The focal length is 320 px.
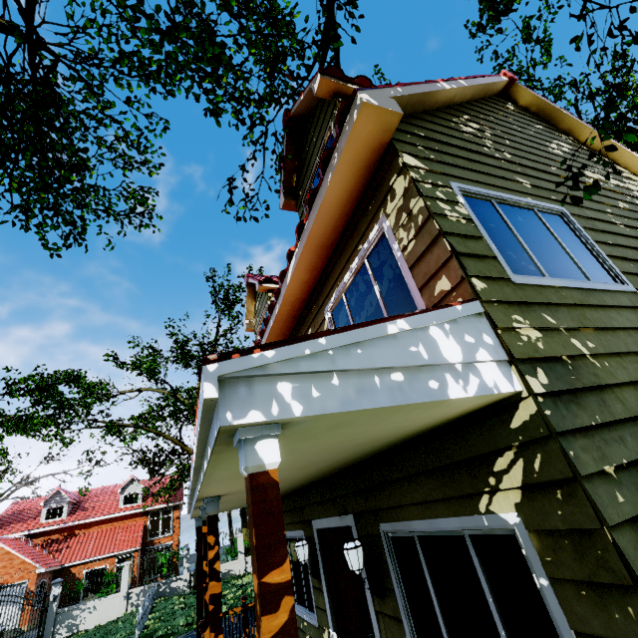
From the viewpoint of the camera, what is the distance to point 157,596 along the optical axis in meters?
18.5

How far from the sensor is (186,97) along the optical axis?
29.7 feet

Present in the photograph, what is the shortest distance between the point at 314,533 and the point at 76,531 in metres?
35.3

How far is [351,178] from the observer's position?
153 inches

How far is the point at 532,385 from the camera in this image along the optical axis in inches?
84.0

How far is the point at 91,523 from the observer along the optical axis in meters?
29.2

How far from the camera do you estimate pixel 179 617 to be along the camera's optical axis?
12.5m

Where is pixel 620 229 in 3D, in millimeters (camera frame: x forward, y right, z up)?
(4527, 4280, 1266)

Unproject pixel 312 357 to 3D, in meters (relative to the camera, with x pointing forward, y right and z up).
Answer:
(1.71, -0.03, -0.21)

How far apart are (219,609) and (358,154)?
5282 mm

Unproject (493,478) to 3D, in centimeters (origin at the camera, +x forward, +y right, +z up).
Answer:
(234, 129, -117)

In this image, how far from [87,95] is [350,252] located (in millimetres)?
10360

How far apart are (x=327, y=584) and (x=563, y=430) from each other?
16.1 ft

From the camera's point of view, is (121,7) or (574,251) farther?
(121,7)

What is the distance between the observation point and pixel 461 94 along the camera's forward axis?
5039 millimetres

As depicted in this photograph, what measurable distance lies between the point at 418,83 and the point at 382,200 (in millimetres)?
1810

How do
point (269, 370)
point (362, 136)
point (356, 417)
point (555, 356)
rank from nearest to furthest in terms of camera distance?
point (269, 370) → point (356, 417) → point (555, 356) → point (362, 136)

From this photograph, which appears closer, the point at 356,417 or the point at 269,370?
the point at 269,370

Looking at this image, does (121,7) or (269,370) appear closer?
(269,370)

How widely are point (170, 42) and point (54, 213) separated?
3437 mm

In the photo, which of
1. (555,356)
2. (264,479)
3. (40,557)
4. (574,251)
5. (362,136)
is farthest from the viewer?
(40,557)

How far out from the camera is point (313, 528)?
555 cm

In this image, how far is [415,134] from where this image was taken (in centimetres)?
389
